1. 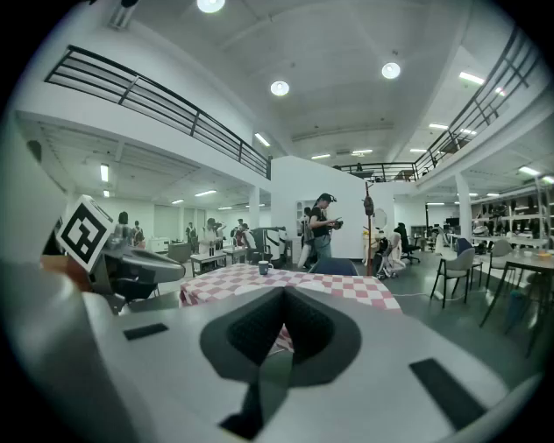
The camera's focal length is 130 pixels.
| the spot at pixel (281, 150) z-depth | 5.6 m |
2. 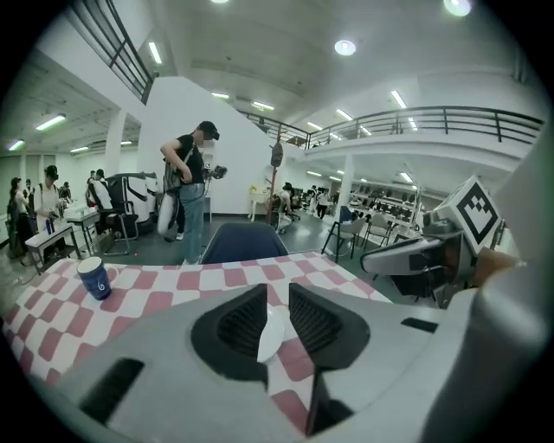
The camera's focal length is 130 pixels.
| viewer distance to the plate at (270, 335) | 0.2 m |
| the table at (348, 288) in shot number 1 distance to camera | 0.6 m |
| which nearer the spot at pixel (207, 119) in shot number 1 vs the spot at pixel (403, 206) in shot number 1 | the spot at pixel (207, 119) in shot number 1 |
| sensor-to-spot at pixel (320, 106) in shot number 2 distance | 4.0 m |
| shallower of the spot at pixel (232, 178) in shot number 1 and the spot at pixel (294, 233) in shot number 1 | the spot at pixel (232, 178) in shot number 1 |
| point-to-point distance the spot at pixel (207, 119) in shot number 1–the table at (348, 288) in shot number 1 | 4.0 m |
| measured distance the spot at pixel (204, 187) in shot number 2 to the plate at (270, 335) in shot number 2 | 1.3 m |
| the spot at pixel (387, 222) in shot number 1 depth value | 3.2 m |
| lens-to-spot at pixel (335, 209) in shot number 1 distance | 3.7 m |
